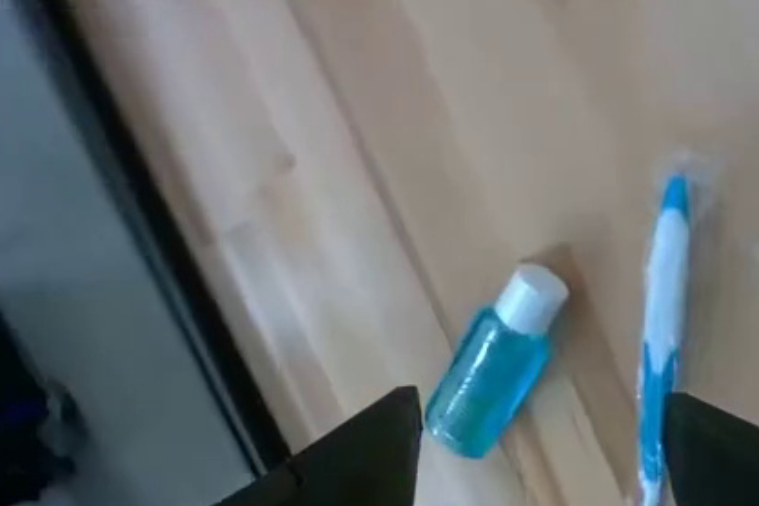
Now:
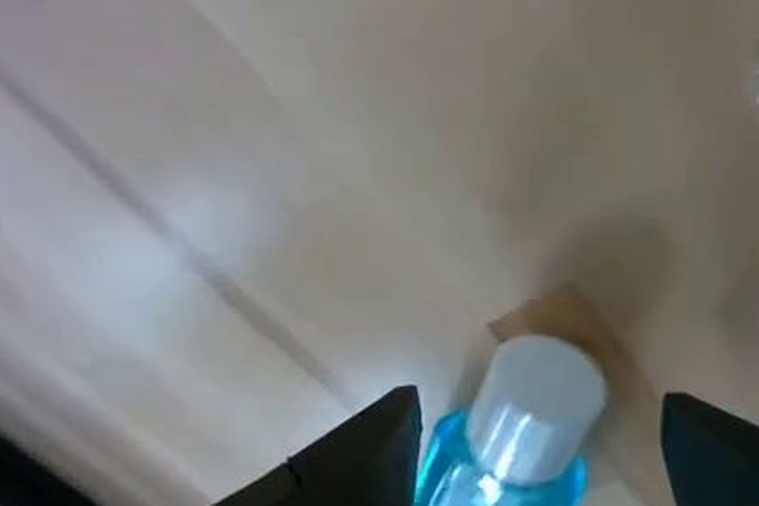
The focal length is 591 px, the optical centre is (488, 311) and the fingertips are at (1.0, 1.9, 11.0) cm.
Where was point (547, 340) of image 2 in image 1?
[543, 265]
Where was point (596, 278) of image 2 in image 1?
[575, 240]
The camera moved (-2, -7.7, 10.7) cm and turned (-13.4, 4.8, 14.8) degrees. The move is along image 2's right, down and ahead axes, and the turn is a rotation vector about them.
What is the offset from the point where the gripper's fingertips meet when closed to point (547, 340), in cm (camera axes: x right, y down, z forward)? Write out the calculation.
In image 1: (543, 265)
Lens distortion: small
With the camera's turn undone = (543, 265) rotated by (13.4, -4.8, -14.8) degrees = (463, 116)
Shift in y = 116 − 340 = -224 px
Pixels from centre = 116 − 311 = -195 px
Depth = (focal length × move down − pixels from centre × move ahead) ÷ shift = (591 × (-7.7) − (-195) × 10.7) ÷ (-224) = (-4550.7 − (-2086.5)) ÷ (-224) = -2464.2 ÷ (-224) = 11.0 cm
Right of the camera = (x − centre x) × depth ÷ focal length = (547 − 488) × 11.0 ÷ 591 = 1.1 cm
Down from the camera = (y − centre y) × depth ÷ focal length = (340 − 311) × 11.0 ÷ 591 = 0.5 cm
From the fingertips = (right, down, depth) − fingertips = (1.1, 0.5, 11.0) − (1.0, 1.9, 11.0) = (0.1, -1.4, 0.0) cm
If I closed now, would that point be between the fingertips? maybe
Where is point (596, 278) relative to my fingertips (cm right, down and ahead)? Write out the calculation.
In image 1: (575, 240)
Lens distortion: small
With the camera's turn undone = (575, 240) rotated by (13.4, -4.8, -14.8) degrees = (488, 81)
Shift in y = 81 − 278 = -197 px
Pixels from centre = 81 − 311 = -230 px
Depth = (focal length × move down − pixels from centre × move ahead) ÷ shift = (591 × (-7.7) − (-230) × 10.7) ÷ (-197) = (-4550.7 − (-2461)) ÷ (-197) = -2089.7 ÷ (-197) = 10.6 cm
Right of the camera = (x − centre x) × depth ÷ focal length = (596 − 488) × 10.6 ÷ 591 = 1.9 cm
Down from the camera = (y − centre y) × depth ÷ focal length = (278 − 311) × 10.6 ÷ 591 = -0.6 cm
From the fingertips = (right, down, depth) − fingertips = (1.9, -0.6, 10.6) − (1.0, 1.9, 11.0) = (0.9, -2.5, -0.4) cm
If I closed now, would that point be between the fingertips? no
